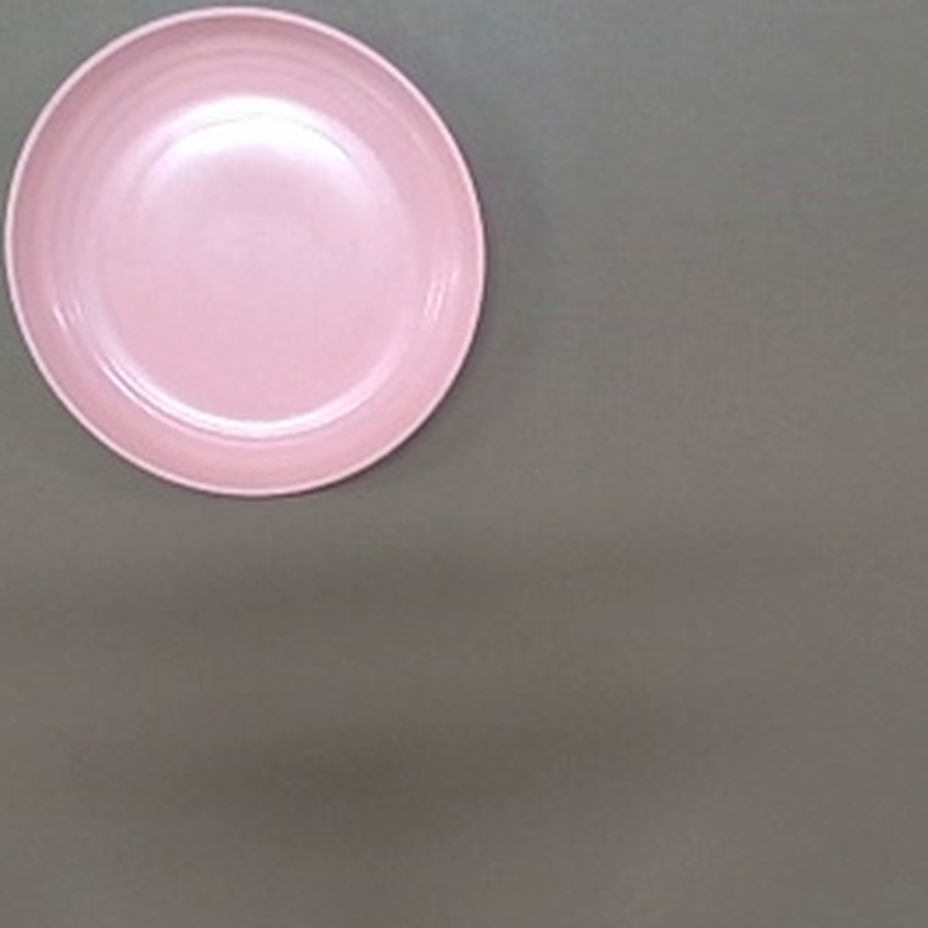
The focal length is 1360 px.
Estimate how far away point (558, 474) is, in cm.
62.0
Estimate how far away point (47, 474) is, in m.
0.609
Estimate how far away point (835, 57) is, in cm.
57.2
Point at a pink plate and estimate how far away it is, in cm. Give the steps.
Position in the image: (243, 215)
Edges: (245, 12), (245, 492)
Span in the image = 492 − 12 = 480 px
Physical span ≈ 19.6 cm
Depth = focal length × physical span ÷ span in the image = 1360 × 19.6 ÷ 480 = 55.5 cm
